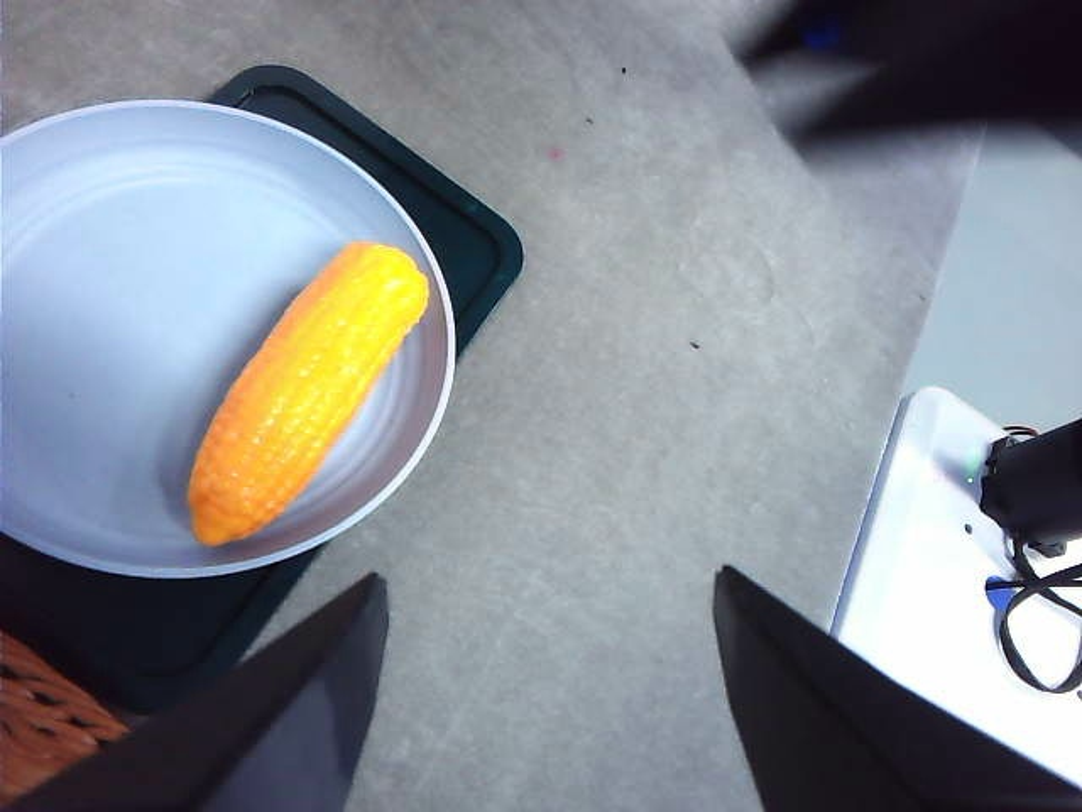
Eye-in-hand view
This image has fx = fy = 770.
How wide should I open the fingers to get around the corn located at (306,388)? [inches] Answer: About 1.7 inches.
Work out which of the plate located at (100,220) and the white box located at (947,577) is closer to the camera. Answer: The plate.
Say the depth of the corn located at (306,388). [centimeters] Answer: About 28.9 centimeters.
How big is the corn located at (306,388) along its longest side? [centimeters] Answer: About 13.6 centimeters.
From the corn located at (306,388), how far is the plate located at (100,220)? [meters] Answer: About 0.126 meters.
